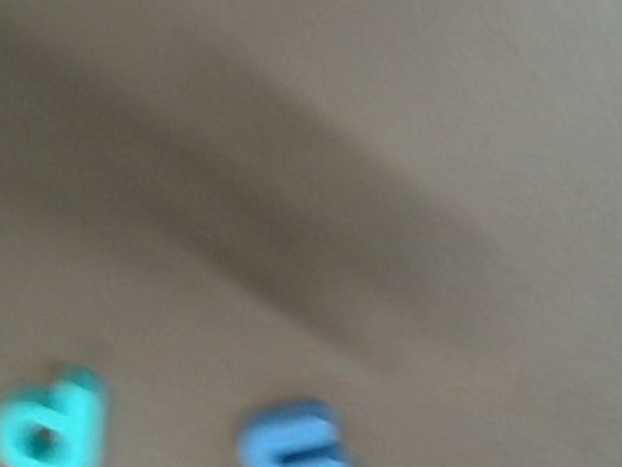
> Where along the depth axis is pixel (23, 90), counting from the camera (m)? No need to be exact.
0.19 m
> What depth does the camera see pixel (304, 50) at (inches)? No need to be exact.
7 in
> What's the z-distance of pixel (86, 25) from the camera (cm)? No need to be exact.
18 cm
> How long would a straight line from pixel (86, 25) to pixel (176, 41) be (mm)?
19 mm
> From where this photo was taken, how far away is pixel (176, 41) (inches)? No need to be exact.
7 in
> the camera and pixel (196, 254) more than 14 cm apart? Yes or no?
Yes
